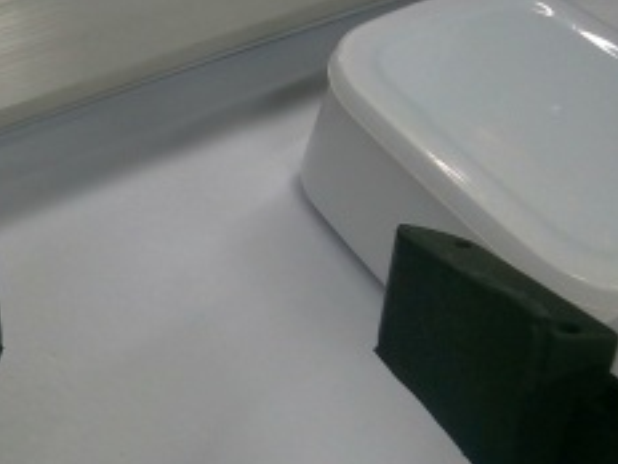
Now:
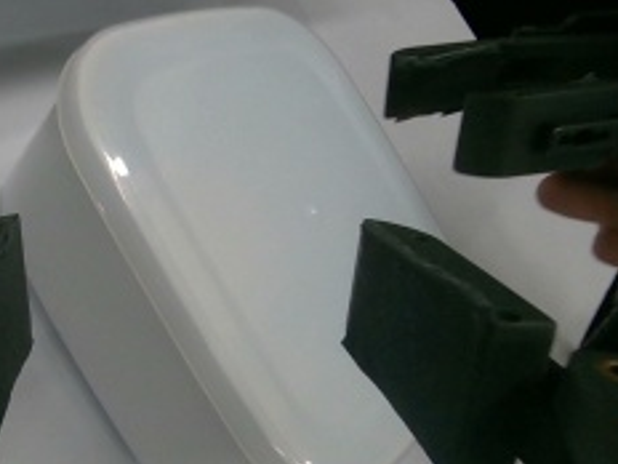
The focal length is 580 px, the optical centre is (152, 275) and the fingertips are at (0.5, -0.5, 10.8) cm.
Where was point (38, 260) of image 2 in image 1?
[333, 201]
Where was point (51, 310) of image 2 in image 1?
[351, 241]
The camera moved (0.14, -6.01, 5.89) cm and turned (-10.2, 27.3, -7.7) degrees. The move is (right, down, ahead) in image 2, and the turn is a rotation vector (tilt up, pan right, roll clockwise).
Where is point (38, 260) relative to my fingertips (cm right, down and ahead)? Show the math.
In image 1: (333, 201)
Lens distortion: small
With the camera's turn undone = (333, 201) rotated by (10.2, -27.3, 7.7) degrees = (67, 102)
Disparity in y = 102 - 260 = -158 px
Pixels from centre = 102 - 275 = -173 px
Depth = (focal length × move down - pixels from centre × move ahead) / disparity = (580 × (-6.01) - (-173) × 5.89) / (-158) = (-3485.8 - (-1018.97)) / (-158) = -2466.83 / (-158) = 15.6 cm
Right of the camera = (x - centre x) × depth / focal length = (38 - 152) × 15.6 / 580 = -3.1 cm
Down from the camera = (y - centre y) × depth / focal length = (260 - 275) × 15.6 / 580 = -0.4 cm
Offset = (right, down, depth) - fingertips = (-3.1, -0.4, 15.6) - (0.5, -0.5, 10.8) = (-3.6, 0.1, 4.8) cm
Between the fingers? no
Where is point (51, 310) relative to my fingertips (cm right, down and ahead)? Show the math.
In image 1: (351, 241)
Lens distortion: small
With the camera's turn undone = (351, 241) rotated by (10.2, -27.3, 7.7) degrees = (78, 146)
Disparity in y = 146 - 310 = -164 px
Pixels from centre = 146 - 275 = -129 px
Depth = (focal length × move down - pixels from centre × move ahead) / disparity = (580 × (-6.01) - (-129) × 5.89) / (-164) = (-3485.8 - (-759.81)) / (-164) = -2725.99 / (-164) = 16.6 cm
Right of the camera = (x - centre x) × depth / focal length = (51 - 152) × 16.6 / 580 = -2.9 cm
Down from the camera = (y - centre y) × depth / focal length = (310 - 275) × 16.6 / 580 = 1.0 cm
Offset = (right, down, depth) - fingertips = (-2.9, 1.0, 16.6) - (0.5, -0.5, 10.8) = (-3.4, 1.5, 5.8) cm
Between the fingers? no
